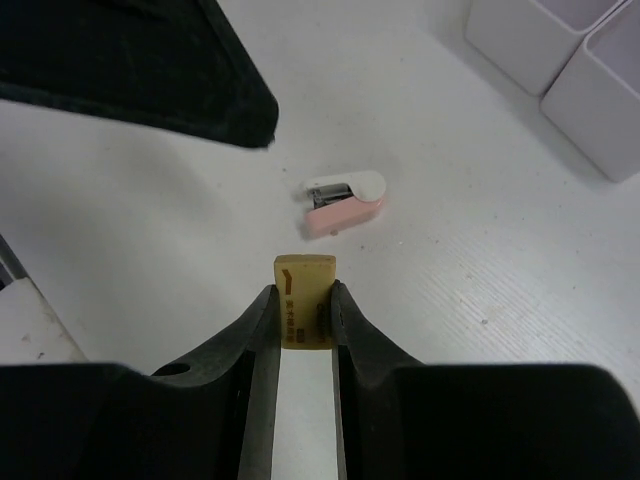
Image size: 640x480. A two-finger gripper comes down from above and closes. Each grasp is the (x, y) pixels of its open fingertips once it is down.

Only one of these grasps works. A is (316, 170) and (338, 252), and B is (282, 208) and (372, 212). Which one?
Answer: A

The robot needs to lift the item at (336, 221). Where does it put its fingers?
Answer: [[339, 172], [353, 241]]

